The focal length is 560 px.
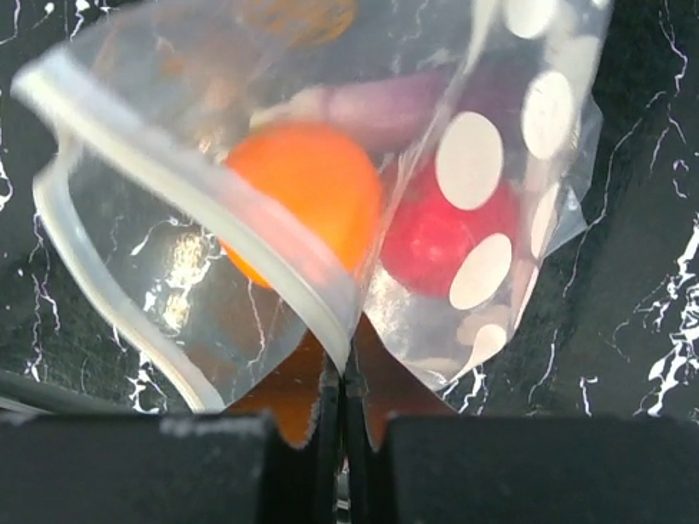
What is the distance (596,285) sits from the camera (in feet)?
1.143

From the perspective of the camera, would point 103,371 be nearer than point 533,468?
No

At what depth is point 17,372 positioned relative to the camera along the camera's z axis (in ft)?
1.340

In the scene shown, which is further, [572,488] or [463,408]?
[463,408]

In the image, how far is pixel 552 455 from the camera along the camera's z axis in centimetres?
3.3

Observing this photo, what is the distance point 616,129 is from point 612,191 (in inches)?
1.42

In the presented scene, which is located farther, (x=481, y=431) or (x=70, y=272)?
(x=70, y=272)

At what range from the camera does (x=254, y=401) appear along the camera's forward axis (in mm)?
85

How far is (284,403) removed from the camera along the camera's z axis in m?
0.084

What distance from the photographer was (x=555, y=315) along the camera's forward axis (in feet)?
1.170

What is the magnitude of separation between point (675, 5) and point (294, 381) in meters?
0.320

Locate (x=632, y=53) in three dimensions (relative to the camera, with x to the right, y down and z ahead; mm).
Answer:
(158, -116, 307)

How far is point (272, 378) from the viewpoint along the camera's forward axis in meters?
0.094

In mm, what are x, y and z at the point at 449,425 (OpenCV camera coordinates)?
(6, 10, 35)

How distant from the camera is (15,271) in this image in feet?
1.260

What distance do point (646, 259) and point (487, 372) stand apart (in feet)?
0.398

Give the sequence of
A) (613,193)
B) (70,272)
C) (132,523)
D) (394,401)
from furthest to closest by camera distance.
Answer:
(70,272) > (613,193) > (394,401) > (132,523)

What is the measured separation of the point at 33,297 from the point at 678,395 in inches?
17.27

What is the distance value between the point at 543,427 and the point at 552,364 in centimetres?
35.9

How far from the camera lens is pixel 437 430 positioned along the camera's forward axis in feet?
0.113

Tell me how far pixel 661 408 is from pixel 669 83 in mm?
207

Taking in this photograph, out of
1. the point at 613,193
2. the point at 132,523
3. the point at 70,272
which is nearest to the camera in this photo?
the point at 132,523

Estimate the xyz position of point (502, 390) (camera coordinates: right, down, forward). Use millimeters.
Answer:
(101, 85, 376)
